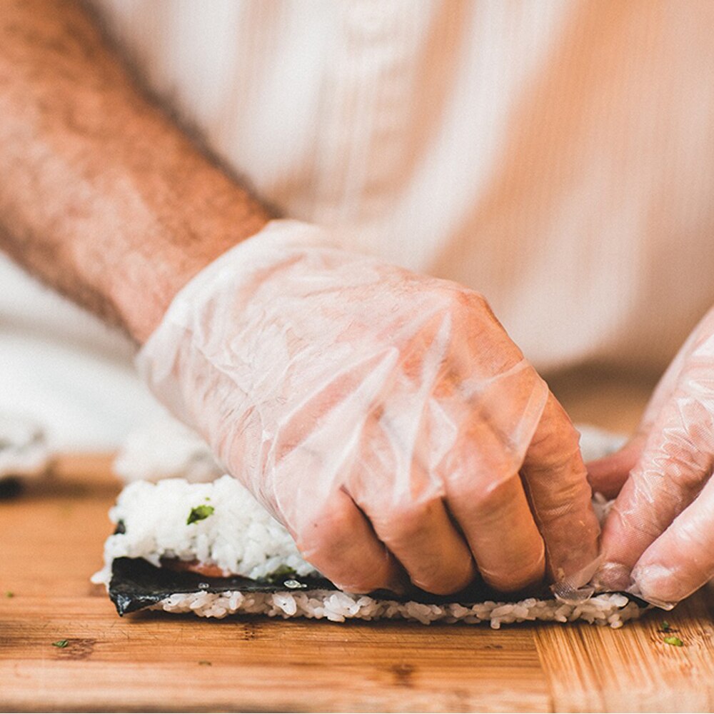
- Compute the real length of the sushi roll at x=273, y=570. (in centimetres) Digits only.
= 19.2
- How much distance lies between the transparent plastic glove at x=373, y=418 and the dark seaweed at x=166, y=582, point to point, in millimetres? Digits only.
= 104
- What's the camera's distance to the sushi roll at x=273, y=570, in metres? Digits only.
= 0.521
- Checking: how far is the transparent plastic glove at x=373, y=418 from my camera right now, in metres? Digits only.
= 0.479
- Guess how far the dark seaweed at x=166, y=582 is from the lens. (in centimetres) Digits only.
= 52.1
